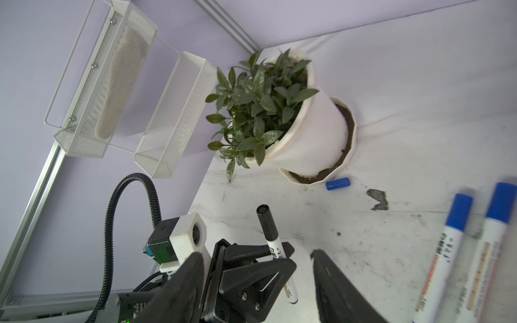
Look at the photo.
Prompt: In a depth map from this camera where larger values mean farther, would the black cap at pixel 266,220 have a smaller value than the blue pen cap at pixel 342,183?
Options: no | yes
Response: yes

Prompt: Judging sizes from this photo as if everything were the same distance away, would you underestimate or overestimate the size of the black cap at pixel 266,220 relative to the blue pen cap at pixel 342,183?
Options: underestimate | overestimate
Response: overestimate

